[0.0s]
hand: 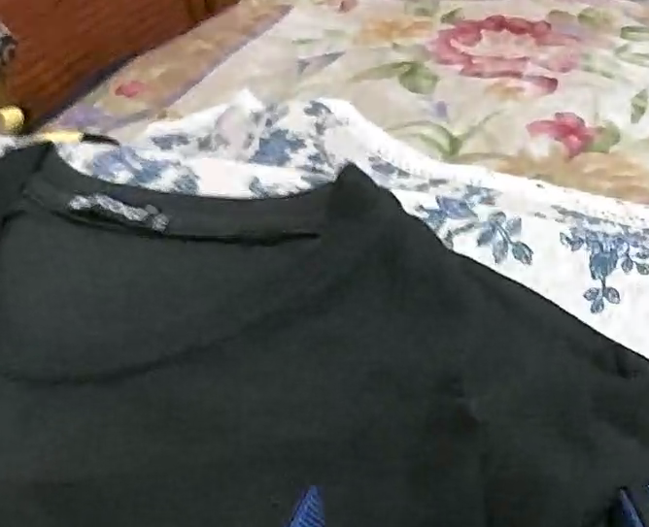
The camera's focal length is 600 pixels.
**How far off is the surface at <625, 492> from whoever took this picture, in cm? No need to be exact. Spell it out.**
Ten centimetres.

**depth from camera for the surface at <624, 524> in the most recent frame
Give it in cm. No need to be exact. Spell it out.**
Nine centimetres.

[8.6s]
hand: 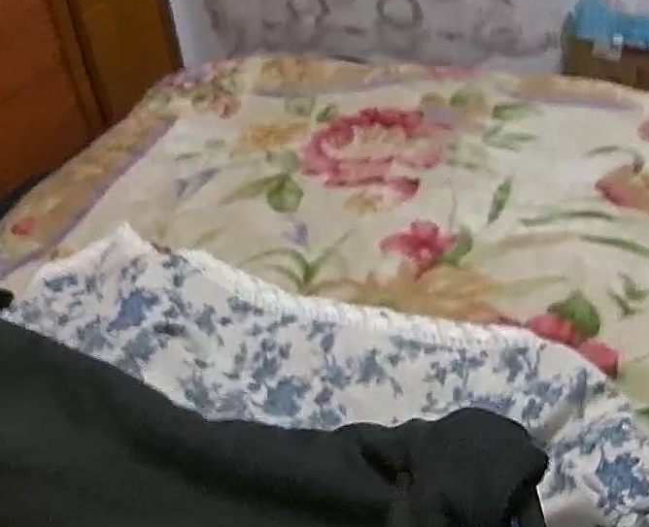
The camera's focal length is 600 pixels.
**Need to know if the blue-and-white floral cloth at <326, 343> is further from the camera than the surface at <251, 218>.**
No.

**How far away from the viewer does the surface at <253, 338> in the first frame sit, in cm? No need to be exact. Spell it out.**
Seventeen centimetres.

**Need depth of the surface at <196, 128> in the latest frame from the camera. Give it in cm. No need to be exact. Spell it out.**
One hundred eighteen centimetres.

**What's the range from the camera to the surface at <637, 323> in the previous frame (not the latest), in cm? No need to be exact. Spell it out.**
Sixteen centimetres.

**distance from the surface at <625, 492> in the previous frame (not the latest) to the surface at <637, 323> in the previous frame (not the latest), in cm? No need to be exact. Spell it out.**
Seven centimetres.

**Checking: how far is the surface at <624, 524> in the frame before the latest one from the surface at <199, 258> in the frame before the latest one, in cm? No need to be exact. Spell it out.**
Sixteen centimetres.

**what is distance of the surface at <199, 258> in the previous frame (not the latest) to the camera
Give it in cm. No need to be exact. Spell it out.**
Twenty-one centimetres.

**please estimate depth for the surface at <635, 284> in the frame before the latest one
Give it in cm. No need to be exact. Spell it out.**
Seventeen centimetres.

